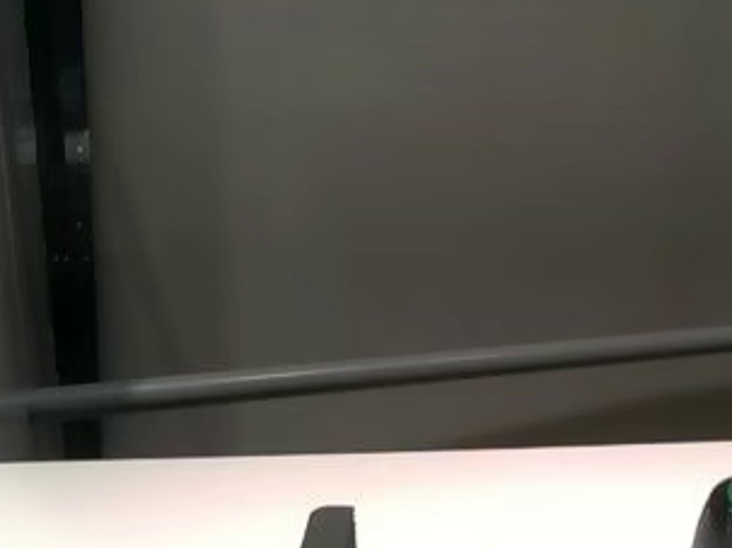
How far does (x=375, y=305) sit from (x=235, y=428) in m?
0.187

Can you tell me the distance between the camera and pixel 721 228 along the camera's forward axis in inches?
39.46

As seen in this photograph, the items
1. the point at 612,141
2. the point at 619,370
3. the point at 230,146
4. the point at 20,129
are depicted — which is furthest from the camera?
the point at 619,370

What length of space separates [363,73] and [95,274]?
1.007 ft

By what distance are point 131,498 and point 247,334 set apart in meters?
0.476

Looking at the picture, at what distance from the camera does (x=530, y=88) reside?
36.38 inches

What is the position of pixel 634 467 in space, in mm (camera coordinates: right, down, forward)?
(142, 102, 487)

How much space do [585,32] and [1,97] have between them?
21.19 inches

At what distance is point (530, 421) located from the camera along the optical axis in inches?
40.67

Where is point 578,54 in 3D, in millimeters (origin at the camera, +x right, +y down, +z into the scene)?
(212, -219, 924)

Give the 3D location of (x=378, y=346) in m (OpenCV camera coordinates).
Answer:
(0.015, 0.073, 0.966)

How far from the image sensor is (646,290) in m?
1.005

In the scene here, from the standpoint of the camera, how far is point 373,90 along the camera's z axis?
2.945ft

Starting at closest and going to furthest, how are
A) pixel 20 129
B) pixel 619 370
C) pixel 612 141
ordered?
pixel 20 129 → pixel 612 141 → pixel 619 370

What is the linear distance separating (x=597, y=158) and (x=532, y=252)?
118mm

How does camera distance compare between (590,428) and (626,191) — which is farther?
(590,428)

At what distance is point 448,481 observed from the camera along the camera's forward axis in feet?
1.555

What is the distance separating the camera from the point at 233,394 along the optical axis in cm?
73.2

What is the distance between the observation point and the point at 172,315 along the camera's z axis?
3.022ft

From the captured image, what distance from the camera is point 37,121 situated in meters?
0.869

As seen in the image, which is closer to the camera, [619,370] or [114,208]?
[114,208]

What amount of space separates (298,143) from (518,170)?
0.220 m
